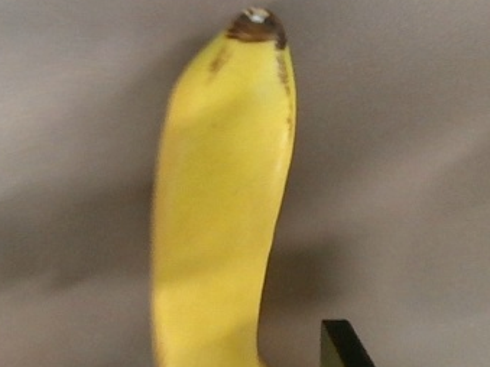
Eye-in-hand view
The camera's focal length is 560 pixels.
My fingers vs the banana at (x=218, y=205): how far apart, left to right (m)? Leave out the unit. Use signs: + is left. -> -0.017
